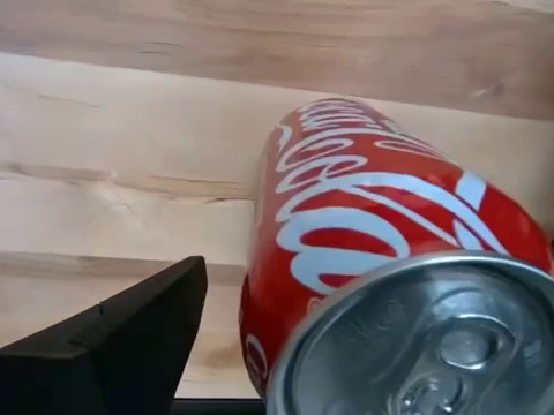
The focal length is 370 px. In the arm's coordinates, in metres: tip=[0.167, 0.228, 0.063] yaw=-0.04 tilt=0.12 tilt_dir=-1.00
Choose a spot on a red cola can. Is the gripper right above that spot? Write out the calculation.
Red cola can: pixel (412, 317)
Spot straight below the gripper: (355, 270)
Error right in the image ≈ 0.002 m
Error up in the image ≈ 0.022 m, after correcting for the viewing angle (in raw pixels, the point is below the landing spot)
Image right, in the arm's axes = (cos(yaw), sin(yaw)) = (cos(-0.04), sin(-0.04)) = (0.999, -0.040)
Image up, in the arm's axes = (-sin(yaw), cos(yaw)) = (0.040, 0.999)
Move = error right * image right + error up * image up = 0.002 * (0.999, -0.040) + 0.022 * (0.040, 0.999) = (0.003, 0.022) m
New position = tip + move = (0.167, 0.228) + (0.003, 0.022) = (0.170, 0.250) m
Distance to move = sqrt(0.003^2 + 0.022^2) = 0.022 m
Lined up (within 0.02 m)? 0.022 >= 0.02, so no
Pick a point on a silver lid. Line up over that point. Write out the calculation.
Silver lid: pixel (451, 336)
Spot straight below the gripper: (355, 270)
Error right in the image ≈ 0.009 m
Error up in the image ≈ 0.017 m, after correcting for the viewing angle (in raw pixels, the point is below the landing spot)
Image right, in the arm's axes = (cos(yaw), sin(yaw)) = (cos(-0.04), sin(-0.04)) = (0.999, -0.040)
Image up, in the arm's axes = (-sin(yaw), cos(yaw)) = (0.040, 0.999)
Move = error right * image right + error up * image up = 0.009 * (0.999, -0.040) + 0.017 * (0.040, 0.999) = (0.010, 0.017) m
New position = tip + move = (0.167, 0.228) + (0.010, 0.017) = (0.177, 0.245) m
Distance to move = sqrt(0.010^2 + 0.017^2) = 0.01972 m
Already lined up (within 0.02 m)? 0.01972 < 0.02, so yes
